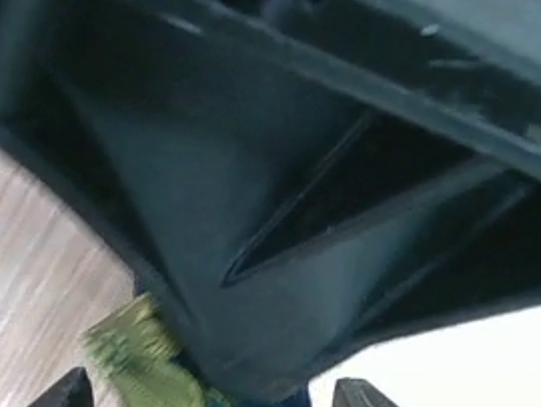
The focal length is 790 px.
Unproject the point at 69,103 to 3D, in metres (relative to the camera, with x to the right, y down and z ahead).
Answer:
(-0.019, -0.009, 0.074)

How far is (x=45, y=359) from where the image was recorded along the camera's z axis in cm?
16.8

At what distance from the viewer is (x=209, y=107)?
0.076 metres

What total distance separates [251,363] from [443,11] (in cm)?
7.7

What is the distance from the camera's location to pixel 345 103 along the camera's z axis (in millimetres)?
76

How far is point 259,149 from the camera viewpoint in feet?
0.264

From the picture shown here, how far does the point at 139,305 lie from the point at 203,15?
79 millimetres

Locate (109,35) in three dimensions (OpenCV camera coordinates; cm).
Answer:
(-1.4, -1.4, 6.9)

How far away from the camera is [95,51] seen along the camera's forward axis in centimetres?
7.0

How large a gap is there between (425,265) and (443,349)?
3.27 inches

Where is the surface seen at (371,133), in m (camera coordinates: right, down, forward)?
(0.010, -0.007, 0.078)

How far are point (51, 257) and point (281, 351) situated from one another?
7.2 cm

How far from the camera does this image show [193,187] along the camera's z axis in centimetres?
8.5

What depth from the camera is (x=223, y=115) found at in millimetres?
76

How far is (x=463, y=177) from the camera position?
0.071m

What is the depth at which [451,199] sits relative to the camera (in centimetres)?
8.6
